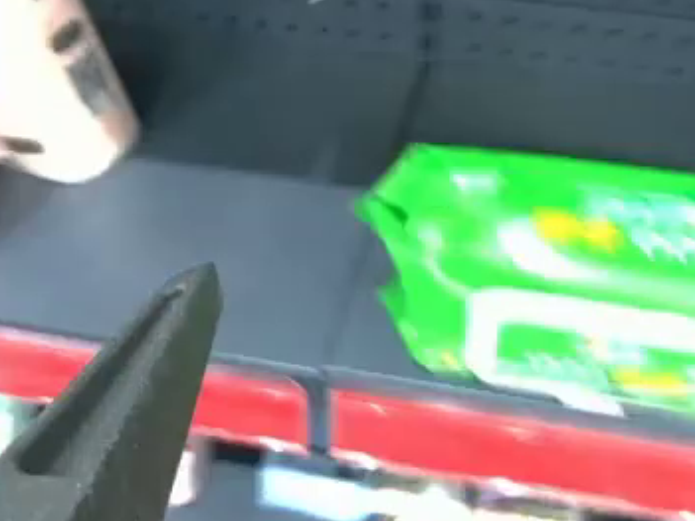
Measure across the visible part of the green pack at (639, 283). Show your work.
True size: about 11.2 cm
Edges: (625, 403), (653, 166)
Size in pixels = sqrt((653 - 625)^2 + (403 - 166)^2) = 239 px
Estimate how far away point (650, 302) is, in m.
0.259
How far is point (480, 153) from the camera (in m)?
0.293
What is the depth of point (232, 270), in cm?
38.4
